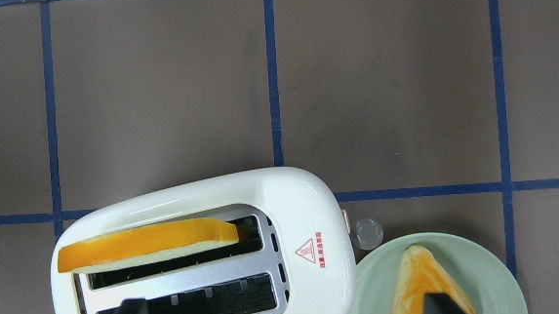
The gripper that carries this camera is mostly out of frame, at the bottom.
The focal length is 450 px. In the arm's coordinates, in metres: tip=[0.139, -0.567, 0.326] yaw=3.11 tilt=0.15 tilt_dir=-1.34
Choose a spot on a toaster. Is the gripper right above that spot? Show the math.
Toaster: pixel (267, 293)
Going straight down, the gripper lands at: (276, 234)
Error right in the picture ≈ -0.008 m
Error up in the picture ≈ -0.045 m
Picture right, in the arm's axes = (cos(yaw), sin(yaw)) = (cos(3.11), sin(3.11)) = (-1.000, 0.032)
Picture up, in the arm's axes = (-sin(yaw), cos(yaw)) = (-0.032, -1.000)
Move = error right × picture right + error up × picture up = -0.008 × (-1.000, 0.032) + (-0.045) × (-0.032, -1.000) = (0.009, 0.045) m
New position = tip + move = (0.139, -0.567) + (0.009, 0.045) = (0.148, -0.522) m
Distance to move = √(0.009² + 0.045²) = 0.046 m
Lined up (within 0.02 m)? 0.046 ≥ 0.02, so no
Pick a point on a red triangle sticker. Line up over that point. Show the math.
Red triangle sticker: pixel (306, 251)
Going straight down, the gripper lands at: (276, 234)
Error right in the picture ≈ 0.021 m
Error up in the picture ≈ -0.011 m
Picture right, in the arm's axes = (cos(yaw), sin(yaw)) = (cos(3.11), sin(3.11)) = (-1.000, 0.032)
Picture up, in the arm's axes = (-sin(yaw), cos(yaw)) = (-0.032, -1.000)
Move = error right × picture right + error up × picture up = 0.021 × (-1.000, 0.032) + (-0.011) × (-0.032, -1.000) = (-0.021, 0.012) m
New position = tip + move = (0.139, -0.567) + (-0.021, 0.012) = (0.118, -0.555) m
Distance to move = √((-0.021)² + 0.012²) = 0.024 m
Lined up already (within 0.02 m)? 0.024 ≥ 0.02, so no
